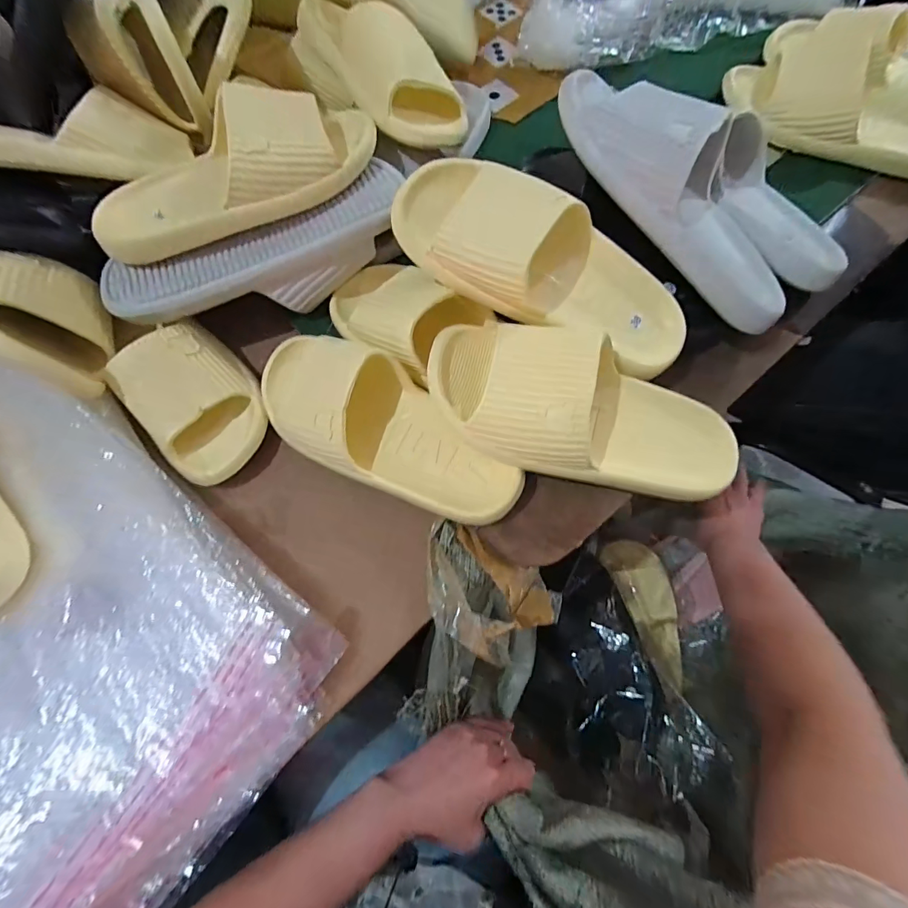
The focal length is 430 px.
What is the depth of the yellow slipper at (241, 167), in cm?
35.3
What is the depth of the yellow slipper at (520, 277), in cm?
33.5
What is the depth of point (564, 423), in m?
0.292
